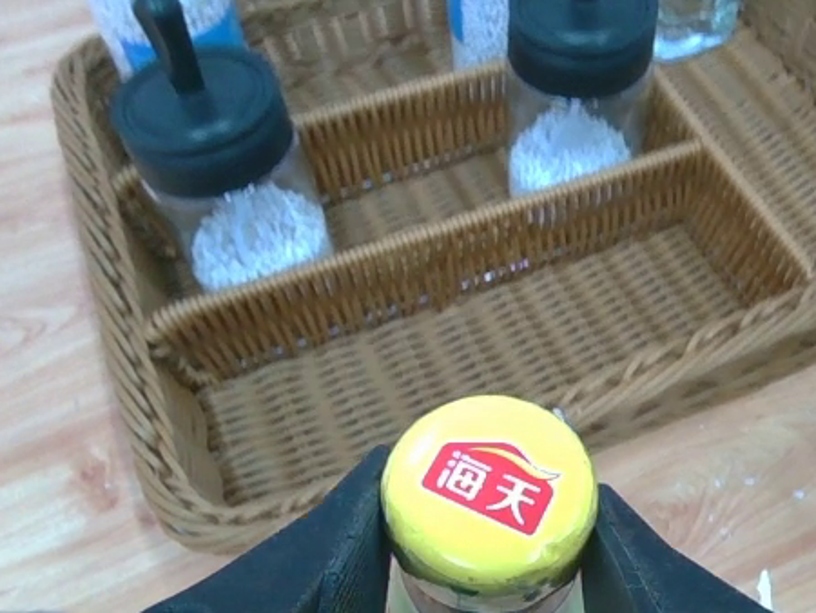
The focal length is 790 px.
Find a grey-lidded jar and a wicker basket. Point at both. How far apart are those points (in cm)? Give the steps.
Grey-lidded jar: at (579, 2), depth ≈ 31.0 cm
Wicker basket: at (617, 296), depth ≈ 38.1 cm
Offset across the image ≈ 11.1 cm
Depth offset = 38.1 - 31.0 = 7.1 cm
Total distance = √(offset across the image² + depth offset²) = √(11.1² + 7.1²) = 13.2 cm
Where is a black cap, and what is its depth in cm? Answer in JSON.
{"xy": [200, 111], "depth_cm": 28.2}
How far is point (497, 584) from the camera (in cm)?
11.0
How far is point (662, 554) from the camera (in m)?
0.106
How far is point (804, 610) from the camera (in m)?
0.313
